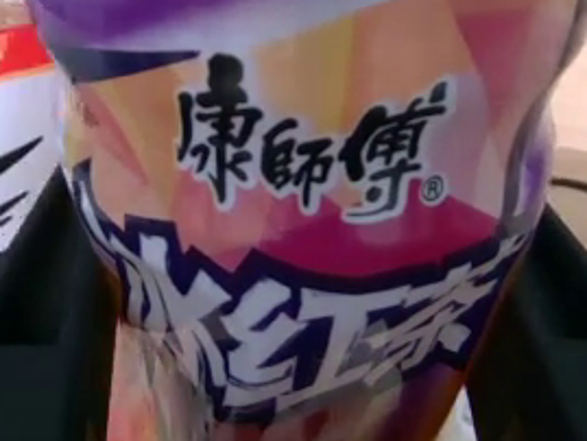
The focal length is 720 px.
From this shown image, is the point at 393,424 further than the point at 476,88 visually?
Yes

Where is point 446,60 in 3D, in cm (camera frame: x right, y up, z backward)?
(1.3, 1.4, -6.4)

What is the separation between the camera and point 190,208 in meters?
0.072

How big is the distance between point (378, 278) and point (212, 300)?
18mm

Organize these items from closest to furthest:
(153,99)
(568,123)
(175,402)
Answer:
(153,99) < (175,402) < (568,123)

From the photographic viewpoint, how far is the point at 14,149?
96mm

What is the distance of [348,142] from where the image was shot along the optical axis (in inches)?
2.62

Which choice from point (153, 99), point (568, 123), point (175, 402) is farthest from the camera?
point (568, 123)

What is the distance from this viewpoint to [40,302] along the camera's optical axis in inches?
3.45

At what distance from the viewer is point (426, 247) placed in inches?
3.01

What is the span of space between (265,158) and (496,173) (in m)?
0.024

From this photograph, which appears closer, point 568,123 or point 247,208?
point 247,208

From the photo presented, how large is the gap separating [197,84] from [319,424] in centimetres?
4.8

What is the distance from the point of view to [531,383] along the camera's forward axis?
8.6 centimetres

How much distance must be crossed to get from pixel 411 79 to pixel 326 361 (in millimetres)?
36

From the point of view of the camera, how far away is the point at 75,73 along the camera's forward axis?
6.8 centimetres

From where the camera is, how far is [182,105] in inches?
2.57

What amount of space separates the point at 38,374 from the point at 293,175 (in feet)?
0.116

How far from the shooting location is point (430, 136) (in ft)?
0.225

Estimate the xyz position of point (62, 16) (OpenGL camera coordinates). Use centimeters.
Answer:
(-2.2, 1.9, -6.5)

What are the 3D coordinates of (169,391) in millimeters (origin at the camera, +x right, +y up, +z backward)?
(-16, -22, -93)

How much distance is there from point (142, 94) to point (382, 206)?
1.01 inches
